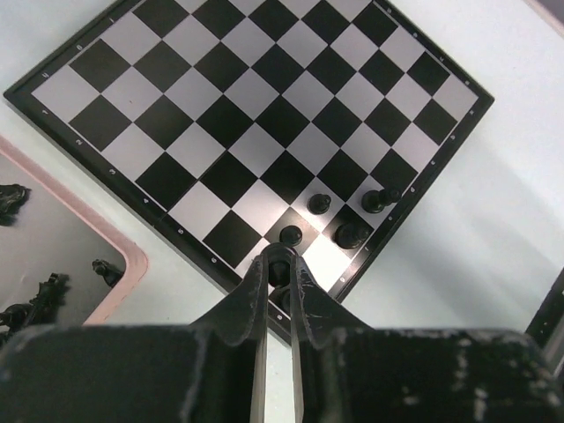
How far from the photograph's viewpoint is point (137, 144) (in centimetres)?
25.0

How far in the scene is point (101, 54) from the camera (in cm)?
25.4

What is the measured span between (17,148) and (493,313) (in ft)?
1.321

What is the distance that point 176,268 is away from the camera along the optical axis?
0.847 ft

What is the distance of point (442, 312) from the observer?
0.289 m

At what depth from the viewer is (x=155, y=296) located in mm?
253

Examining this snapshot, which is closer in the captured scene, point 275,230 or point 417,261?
point 275,230

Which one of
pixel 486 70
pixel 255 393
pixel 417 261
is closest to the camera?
pixel 255 393

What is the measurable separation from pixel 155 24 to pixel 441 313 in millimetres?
328

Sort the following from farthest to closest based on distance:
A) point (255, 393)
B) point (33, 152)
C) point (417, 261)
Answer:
point (417, 261) > point (33, 152) > point (255, 393)

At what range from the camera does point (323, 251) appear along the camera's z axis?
26.4cm

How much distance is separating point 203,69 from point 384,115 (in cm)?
15.2

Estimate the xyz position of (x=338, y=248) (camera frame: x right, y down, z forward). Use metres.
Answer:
(0.041, 0.026, 0.266)

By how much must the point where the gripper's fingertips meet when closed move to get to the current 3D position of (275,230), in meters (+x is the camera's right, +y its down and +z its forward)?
(-0.005, -0.005, 0.110)

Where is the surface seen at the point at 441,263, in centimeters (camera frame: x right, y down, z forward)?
(13.4, 4.3, 29.5)

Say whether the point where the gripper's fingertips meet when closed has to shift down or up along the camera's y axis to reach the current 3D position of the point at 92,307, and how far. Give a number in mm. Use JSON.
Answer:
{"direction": "down", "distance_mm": 48}

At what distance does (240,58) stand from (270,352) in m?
0.256

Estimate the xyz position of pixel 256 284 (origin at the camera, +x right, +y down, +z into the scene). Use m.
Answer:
(-0.008, 0.021, 0.103)

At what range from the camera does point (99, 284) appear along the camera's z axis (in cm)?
24.5

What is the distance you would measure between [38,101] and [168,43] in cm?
10.2

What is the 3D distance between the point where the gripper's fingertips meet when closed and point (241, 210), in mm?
114

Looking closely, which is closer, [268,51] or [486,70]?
[268,51]

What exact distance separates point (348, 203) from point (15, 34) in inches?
11.19

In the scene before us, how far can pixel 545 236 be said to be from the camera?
0.319 metres

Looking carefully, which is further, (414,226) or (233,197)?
(414,226)

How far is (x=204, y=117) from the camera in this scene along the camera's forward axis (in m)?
0.261

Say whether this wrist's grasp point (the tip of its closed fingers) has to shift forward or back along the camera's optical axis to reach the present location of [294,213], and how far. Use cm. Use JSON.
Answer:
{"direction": "forward", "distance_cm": 11.4}
